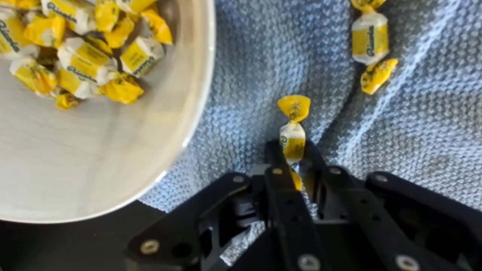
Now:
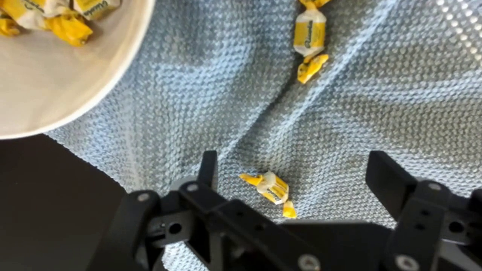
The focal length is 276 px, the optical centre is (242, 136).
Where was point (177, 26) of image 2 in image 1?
[225, 64]
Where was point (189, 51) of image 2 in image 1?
[241, 87]
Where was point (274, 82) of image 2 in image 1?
[335, 98]
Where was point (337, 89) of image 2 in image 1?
[407, 89]
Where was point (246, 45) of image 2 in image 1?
[299, 65]
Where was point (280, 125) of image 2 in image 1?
[348, 141]
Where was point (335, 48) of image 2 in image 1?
[404, 49]
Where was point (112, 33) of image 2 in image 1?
[163, 86]
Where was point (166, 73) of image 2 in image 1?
[221, 114]
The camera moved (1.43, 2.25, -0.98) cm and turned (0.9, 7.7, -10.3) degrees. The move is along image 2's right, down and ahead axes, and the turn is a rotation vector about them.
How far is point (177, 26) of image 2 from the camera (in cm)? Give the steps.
Same point in image 1: (225, 64)
Lens distortion: small
Corrected for the turn = (225, 64) rotated by (-0.9, -7.7, 10.3) degrees = (201, 62)
Disparity in y = 62 − 26 = 36 px
Pixels from centre = 62 − 136 = -74 px
Depth = (focal length × move down − pixels from centre × move ahead) ÷ disparity = (276 × 2.25 − (-74) × (-0.98)) ÷ 36 = (621 − 72.52) ÷ 36 = 548.48 ÷ 36 = 15.2 cm
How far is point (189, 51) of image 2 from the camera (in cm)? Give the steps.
Same point in image 1: (241, 87)
Lens distortion: small
Corrected for the turn = (241, 87) rotated by (-0.9, -7.7, 10.3) degrees = (212, 88)
Disparity in y = 88 − 51 = 37 px
Pixels from centre = 88 − 136 = -48 px
Depth = (focal length × move down − pixels from centre × move ahead) ÷ disparity = (276 × 2.25 − (-48) × (-0.98)) ÷ 37 = (621 − 47.04) ÷ 37 = 573.96 ÷ 37 = 15.5 cm
